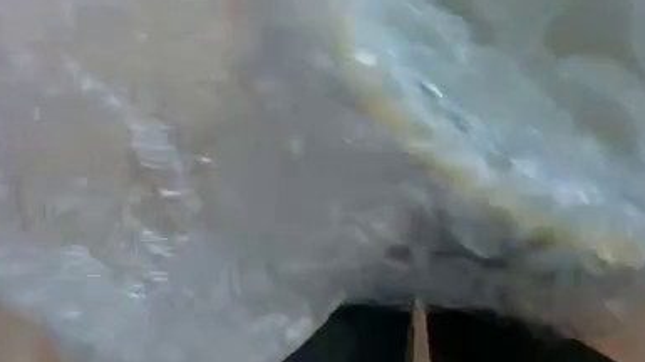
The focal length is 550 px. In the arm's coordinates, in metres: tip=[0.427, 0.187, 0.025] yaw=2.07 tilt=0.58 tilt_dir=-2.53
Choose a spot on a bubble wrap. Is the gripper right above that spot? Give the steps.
Bubble wrap: pixel (409, 285)
Spot straight below the gripper: (432, 286)
Offset right in the picture ≈ -0.005 m
Offset up in the picture ≈ -0.002 m
Picture right, in the arm's axes = (cos(yaw), sin(yaw)) = (cos(2.07), sin(2.07)) = (-0.479, 0.878)
Picture up, in the arm's axes = (-sin(yaw), cos(yaw)) = (-0.878, -0.479)
Move = offset right · picture right + offset up · picture up = -0.005 · (-0.479, 0.878) + (-0.002) · (-0.878, -0.479) = (0.004, -0.003) m
New position = tip + move = (0.427, 0.187) + (0.004, -0.003) = (0.431, 0.184) m
Length of the move = √(0.004² + (-0.003)²) = 0.005 m
Lined up (within 0.02 m)? 0.005 < 0.02, so yes
